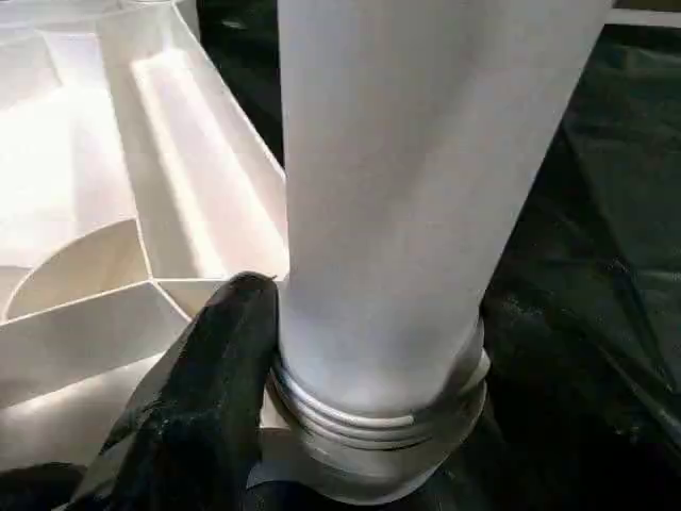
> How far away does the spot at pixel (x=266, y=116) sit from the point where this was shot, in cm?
27.4
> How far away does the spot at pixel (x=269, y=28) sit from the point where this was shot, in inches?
14.9
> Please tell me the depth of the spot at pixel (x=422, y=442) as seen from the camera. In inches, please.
3.3
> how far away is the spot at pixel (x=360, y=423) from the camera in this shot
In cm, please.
8.0
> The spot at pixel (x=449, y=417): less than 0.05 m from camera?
no
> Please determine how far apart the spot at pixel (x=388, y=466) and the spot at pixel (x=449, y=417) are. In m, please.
0.016
